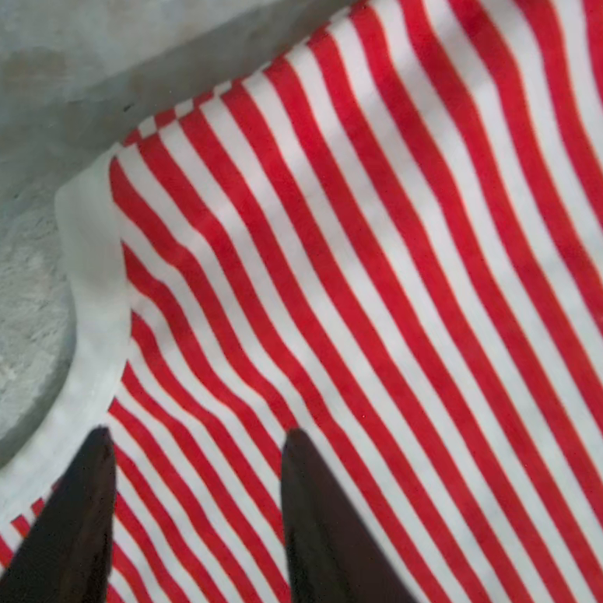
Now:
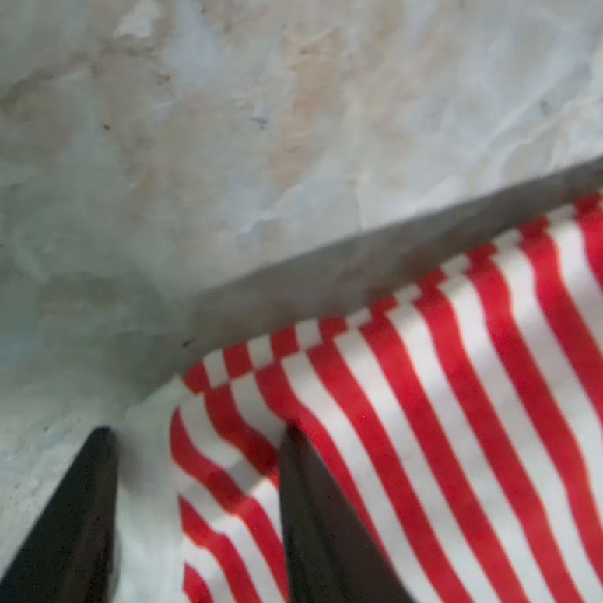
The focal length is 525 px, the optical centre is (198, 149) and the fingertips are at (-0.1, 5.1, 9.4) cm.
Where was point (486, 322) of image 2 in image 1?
[370, 60]
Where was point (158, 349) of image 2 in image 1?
[103, 114]
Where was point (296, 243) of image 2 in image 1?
[212, 7]
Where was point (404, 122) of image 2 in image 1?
out of view
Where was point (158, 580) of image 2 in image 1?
[110, 330]
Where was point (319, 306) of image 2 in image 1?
[234, 66]
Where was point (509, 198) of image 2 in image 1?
out of view
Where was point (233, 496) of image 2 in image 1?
[168, 244]
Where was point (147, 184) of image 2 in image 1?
out of view
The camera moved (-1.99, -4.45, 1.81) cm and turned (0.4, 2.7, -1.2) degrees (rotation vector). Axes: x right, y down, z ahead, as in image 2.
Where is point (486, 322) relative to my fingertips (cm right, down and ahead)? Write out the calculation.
Match in image 1: (370, 60)
Lens distortion: small
With the camera's turn undone = (370, 60) rotated by (-0.4, -2.7, 1.2) degrees = (345, 68)
Disparity in y = 68 - 322 = -254 px
Pixels from centre = 68 - 149 = -81 px
Depth = (focal length * move down - pixels from centre * move ahead) / disparity = (525 * (-4.45) - (-81) * 1.81) / (-254) = (-2336.25 - (-146.61)) / (-254) = -2189.64 / (-254) = 8.6 cm
Right of the camera = (x - centre x) * depth / focal length = (486 - 198) * 8.6 / 525 = 4.7 cm
Down from the camera = (y - centre y) * depth / focal length = (322 - 149) * 8.6 / 525 = 2.8 cm
Offset = (right, down, depth) - fingertips = (4.7, 2.8, 8.6) - (-0.1, 5.1, 9.4) = (4.8, -2.3, -0.8) cm
Is that point where the fingertips would close? no
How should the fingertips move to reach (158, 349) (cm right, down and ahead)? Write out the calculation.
Match in image 1: (103, 114)
Lens distortion: small
With the camera's turn undone = (103, 114) rotated by (-0.4, -2.7, 1.2) degrees = (78, 115)
Disparity in y = 115 - 349 = -234 px
Pixels from centre = 115 - 149 = -34 px
Depth = (focal length * move down - pixels from centre * move ahead) / disparity = (525 * (-4.45) - (-34) * 1.81) / (-234) = (-2336.25 - (-61.54)) / (-234) = -2274.71 / (-234) = 9.7 cm
Right of the camera ~ -0.7 cm
Down from the camera ~ 3.5 cm
Offset = (right, down, depth) - fingertips = (-0.7, 3.5, 9.7) - (-0.1, 5.1, 9.4) = (-0.6, -1.6, 0.3) cm
Is that point where the fingertips would close? maybe
